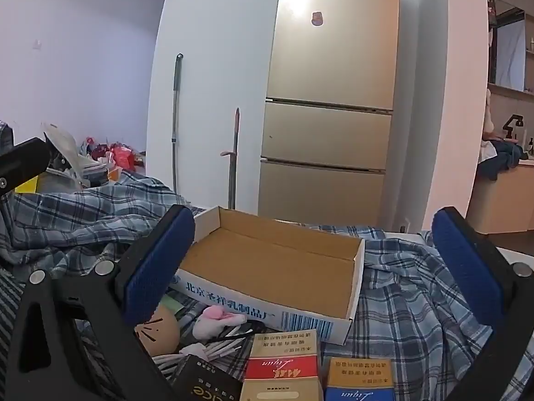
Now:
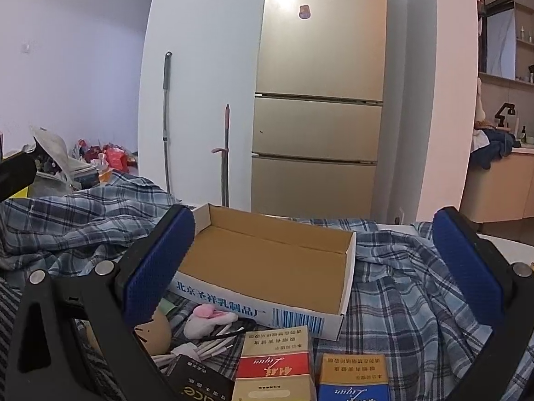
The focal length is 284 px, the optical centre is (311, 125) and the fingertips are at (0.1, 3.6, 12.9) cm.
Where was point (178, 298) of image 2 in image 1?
[187, 299]
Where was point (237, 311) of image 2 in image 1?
[246, 314]
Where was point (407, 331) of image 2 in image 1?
[413, 338]
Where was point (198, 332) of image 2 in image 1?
[206, 332]
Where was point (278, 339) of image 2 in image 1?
[287, 342]
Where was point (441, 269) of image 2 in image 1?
[447, 277]
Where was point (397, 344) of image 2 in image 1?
[402, 350]
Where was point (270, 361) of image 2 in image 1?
[279, 363]
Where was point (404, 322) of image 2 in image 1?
[410, 329]
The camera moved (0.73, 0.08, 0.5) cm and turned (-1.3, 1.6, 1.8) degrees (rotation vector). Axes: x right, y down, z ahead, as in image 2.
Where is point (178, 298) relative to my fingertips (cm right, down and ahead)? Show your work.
In image 1: (187, 299)
Lens distortion: too large to triangulate
Depth ≈ 23.7 cm
Right of the camera ≈ -14.2 cm
Down from the camera ≈ 18.4 cm
Offset = (right, down, depth) - fingertips = (-14.2, 18.4, 23.7) - (0.1, 3.6, 12.9) = (-14.3, 14.8, 10.8) cm
Between the fingers? no
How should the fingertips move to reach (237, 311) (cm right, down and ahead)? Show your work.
In image 1: (246, 314)
Lens distortion: too large to triangulate
Depth ≈ 22.7 cm
Right of the camera ≈ -7.2 cm
Down from the camera ≈ 18.2 cm
Offset = (right, down, depth) - fingertips = (-7.2, 18.2, 22.7) - (0.1, 3.6, 12.9) = (-7.3, 14.6, 9.8) cm
Between the fingers? no
